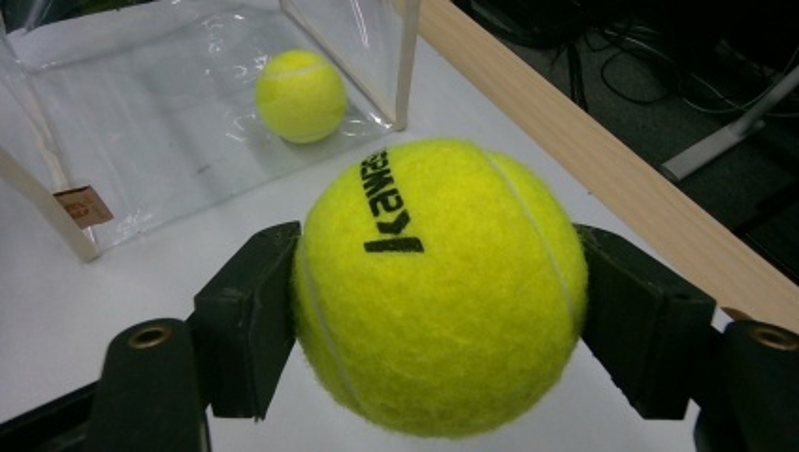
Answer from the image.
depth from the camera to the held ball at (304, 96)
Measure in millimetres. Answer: about 281mm
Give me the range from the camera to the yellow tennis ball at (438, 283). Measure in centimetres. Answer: about 6.9cm
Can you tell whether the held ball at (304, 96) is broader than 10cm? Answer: nope
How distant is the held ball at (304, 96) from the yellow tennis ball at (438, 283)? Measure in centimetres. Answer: about 24.4cm
